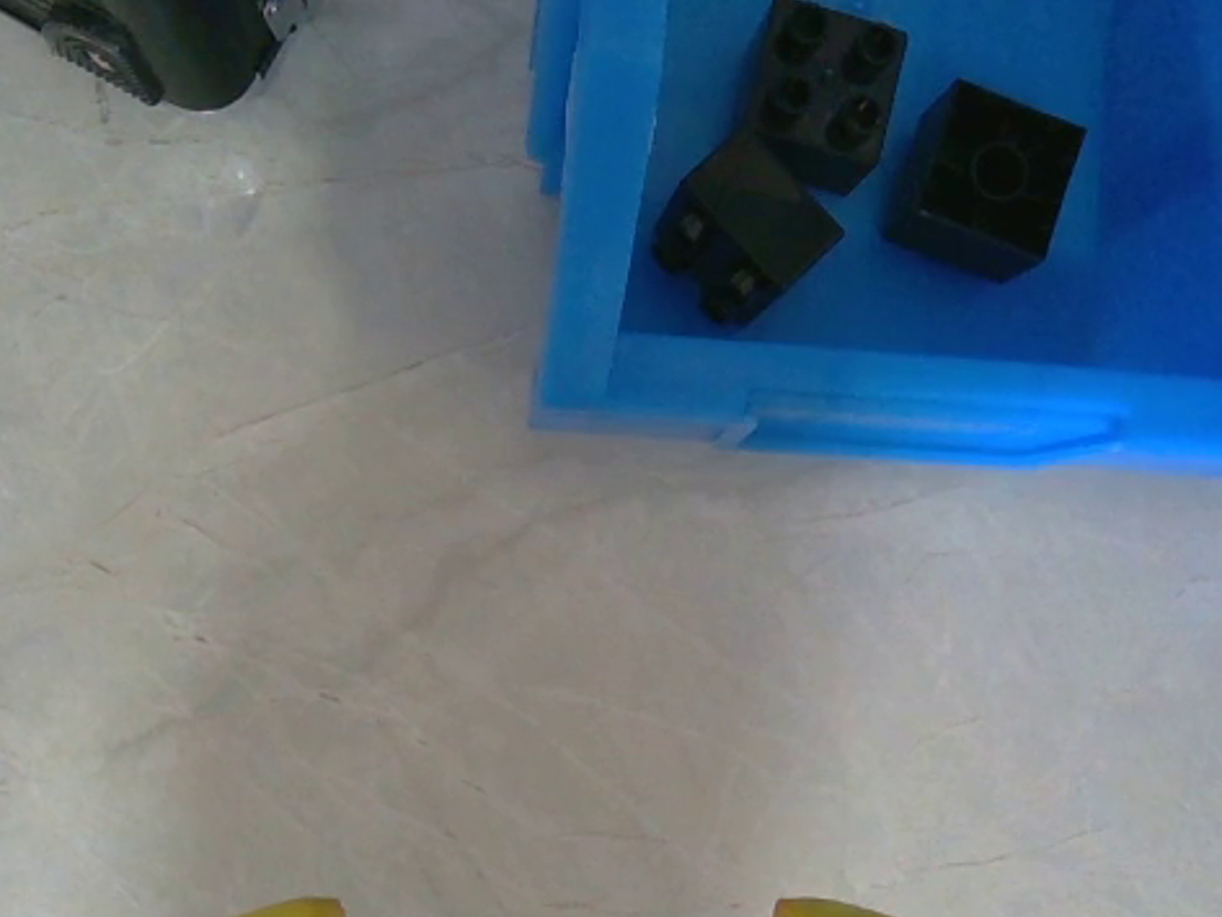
Which half of the picture would contain the part of the blue bin seen at x=1200, y=324, left or right, after a flip that keeps the left and right edges where they are? Format: JSON
Answer:
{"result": "right"}
If the robot kept only the right half of the image, would the black lego cube seen at x=993, y=161 still be visible? Format: JSON
Answer:
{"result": "yes"}
Measuring x from the photo's centre, increasing to the right, is the blue bin seen at x=1200, y=324's horizontal error positive or negative? Format: JSON
Answer:
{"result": "positive"}
To centre the black lego cube seen at x=993, y=161 in the next shot, should the wrist yaw left or right? Format: JSON
Answer:
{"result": "right"}
